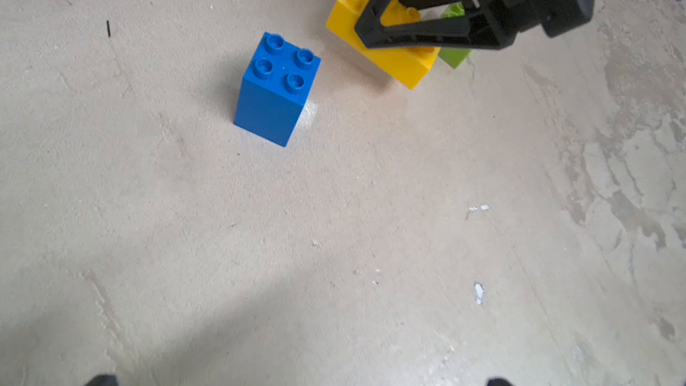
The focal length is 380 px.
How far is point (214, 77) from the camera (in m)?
0.213
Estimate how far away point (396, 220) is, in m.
0.209
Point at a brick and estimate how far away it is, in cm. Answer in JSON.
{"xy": [280, 76], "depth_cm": 18.0}
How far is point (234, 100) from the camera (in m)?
0.211
